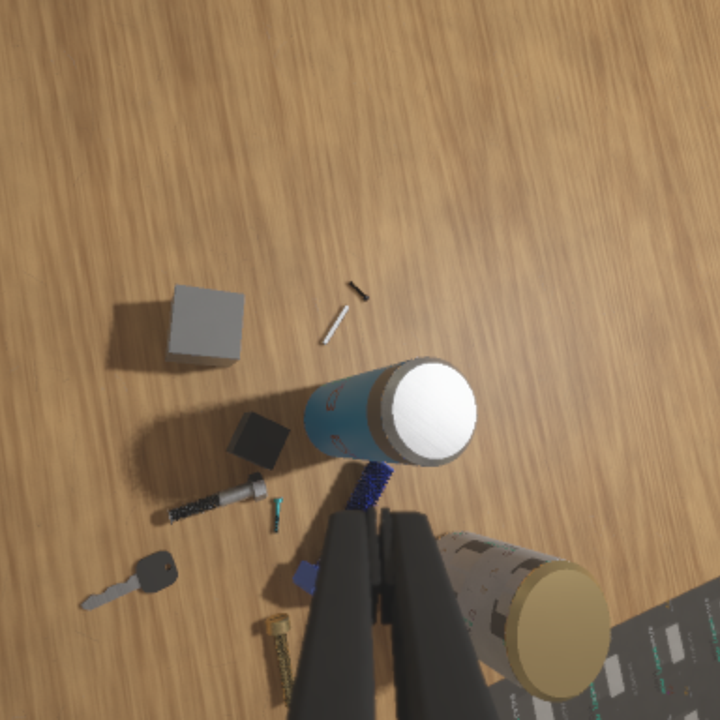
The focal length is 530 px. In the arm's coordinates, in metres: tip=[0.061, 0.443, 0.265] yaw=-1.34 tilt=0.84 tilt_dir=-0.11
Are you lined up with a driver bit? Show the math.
Driver bit: at (334, 325)
Going straight down, the gripper lands at: (210, 463)
Error right in the picture ≈ 0.081 m
Error up in the picture ≈ 0.096 m
Picture right, in the arm's axes = (cos(yaw), sin(yaw)) = (cos(-1.34), sin(-1.34)) = (0.229, -0.973)
Picture up, in the arm's axes = (-sin(yaw), cos(yaw)) = (0.973, 0.229)
Move = error right * picture right + error up * picture up = 0.081 * (0.229, -0.973) + 0.096 * (0.973, 0.229) = (0.112, -0.057) m
Goal = tip + move = (0.061, 0.443) + (0.112, -0.057) = (0.173, 0.386) m
Distance to move = sqrt(0.112^2 + (-0.057)^2) = 0.126 m
Lined up (within 0.02 m)? 0.126 >= 0.02, so no
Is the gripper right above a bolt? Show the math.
Bolt: at (222, 497)
Going straight down, the gripper lands at: (210, 463)
Error right in the picture ≈ 0.006 m
Error up in the picture ≈ -0.020 m
Picture right, in the arm's axes = (cos(yaw), sin(yaw)) = (cos(-1.34), sin(-1.34)) = (0.229, -0.973)
Picture up, in the arm's axes = (-sin(yaw), cos(yaw)) = (0.973, 0.229)
Move = error right * picture right + error up * picture up = 0.006 * (0.229, -0.973) + (-0.020) * (0.973, 0.229) = (-0.018, -0.010) m
Goal = tip + move = (0.061, 0.443) + (-0.018, -0.010) = (0.043, 0.433) m
Distance to move = sqrt((-0.018)^2 + (-0.010)^2) = 0.021 m
Lined up (within 0.02 m)? 0.021 >= 0.02, so no
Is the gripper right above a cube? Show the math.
Cube: at (205, 327)
Going straight down, the gripper lands at: (210, 463)
Error right in the picture ≈ -0.012 m
Error up in the picture ≈ 0.080 m
Picture right, in the arm's axes = (cos(yaw), sin(yaw)) = (cos(-1.34), sin(-1.34)) = (0.229, -0.973)
Picture up, in the arm's axes = (-sin(yaw), cos(yaw)) = (0.973, 0.229)
Move = error right * picture right + error up * picture up = -0.012 * (0.229, -0.973) + 0.080 * (0.973, 0.229) = (0.075, 0.030) m
Goal = tip + move = (0.061, 0.443) + (0.075, 0.030) = (0.136, 0.473) m
Distance to move = sqrt(0.075^2 + 0.030^2) = 0.081 m
Lined up (within 0.02 m)? 0.081 >= 0.02, so no
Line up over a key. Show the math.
Key: at (143, 578)
Going straight down, the gripper lands at: (210, 463)
Error right in the picture ≈ -0.036 m
Error up in the picture ≈ -0.066 m
Picture right, in the arm's axes = (cos(yaw), sin(yaw)) = (cos(-1.34), sin(-1.34)) = (0.229, -0.973)
Picture up, in the arm's axes = (-sin(yaw), cos(yaw)) = (0.973, 0.229)
Move = error right * picture right + error up * picture up = -0.036 * (0.229, -0.973) + (-0.066) * (0.973, 0.229) = (-0.072, 0.020) m
Goal = tip + move = (0.061, 0.443) + (-0.072, 0.020) = (-0.011, 0.463) m
Distance to move = sqrt((-0.072)^2 + 0.020^2) = 0.075 m
Already lined up (within 0.02 m)? 0.075 >= 0.02, so no
